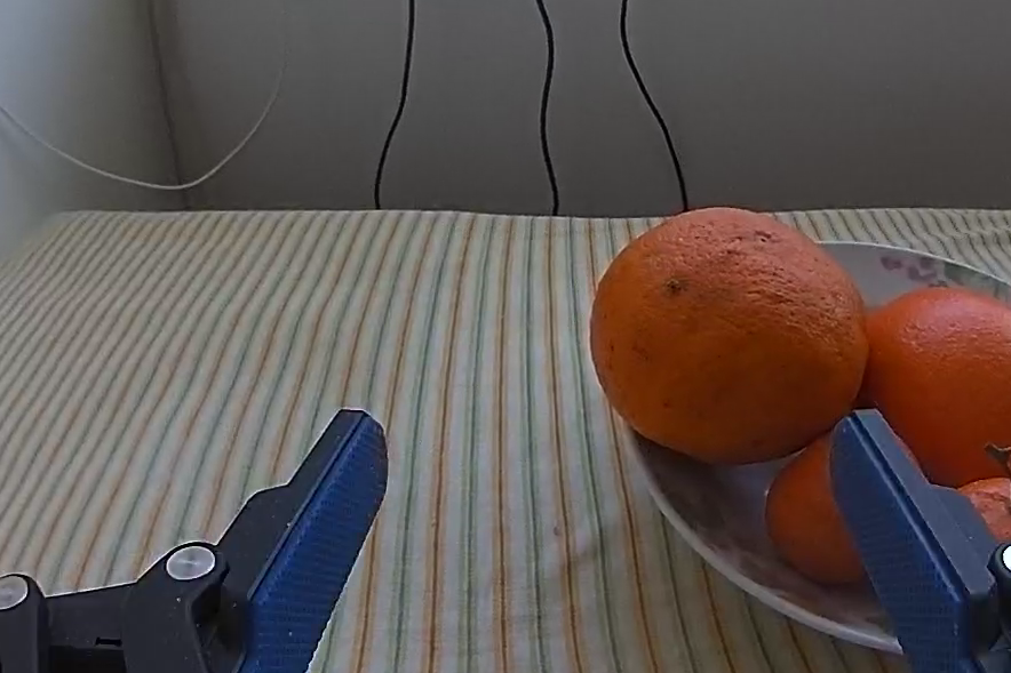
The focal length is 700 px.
Does the biggest orange located at column 726, row 330 have a width above 0.053 meters? Format: JSON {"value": true}
State which way the plate located at column 714, row 506 must move sideways for it to be horizontally centred in the photo. Format: JSON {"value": "left"}
Compared to the biggest orange located at column 726, row 330, which way vertically is the plate located at column 714, row 506 in the image, down or up? Format: JSON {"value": "down"}
